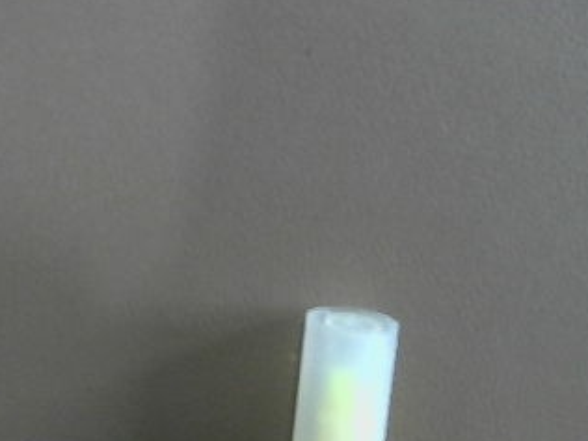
* **spatial distance the spot at [306, 185] to the spot at [25, 36] (inches):** 2
* **the spot at [469, 155] ↔ the spot at [233, 352] distance (inches):** 2
* **camera depth of the spot at [25, 36] (inches):** 6
* **viewer distance to the spot at [110, 173] (inches):** 6
